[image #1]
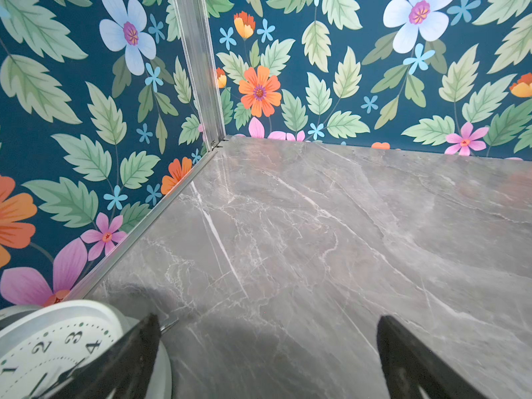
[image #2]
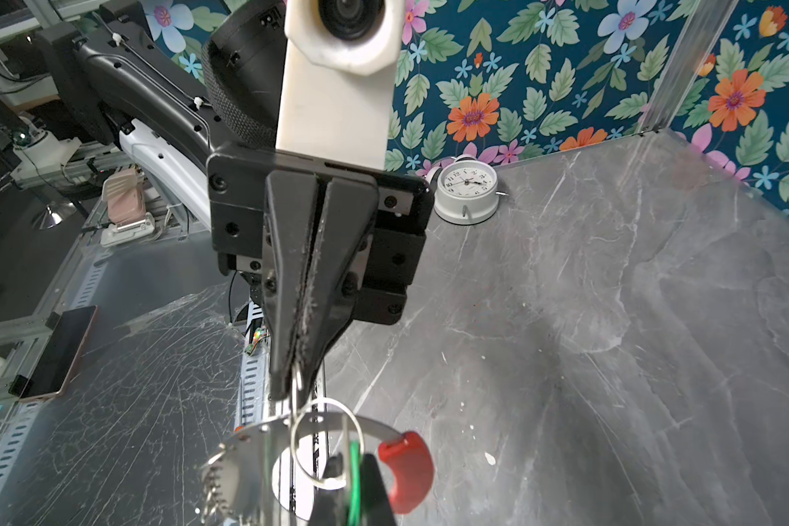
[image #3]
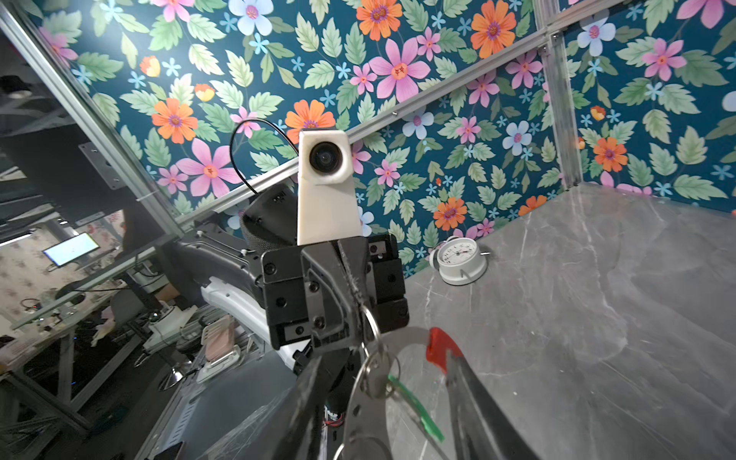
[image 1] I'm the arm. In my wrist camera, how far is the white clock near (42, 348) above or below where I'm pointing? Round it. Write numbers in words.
four centimetres down

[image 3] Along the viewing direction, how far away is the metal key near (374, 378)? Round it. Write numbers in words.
ten centimetres

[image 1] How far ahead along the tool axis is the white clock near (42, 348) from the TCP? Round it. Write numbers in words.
two centimetres

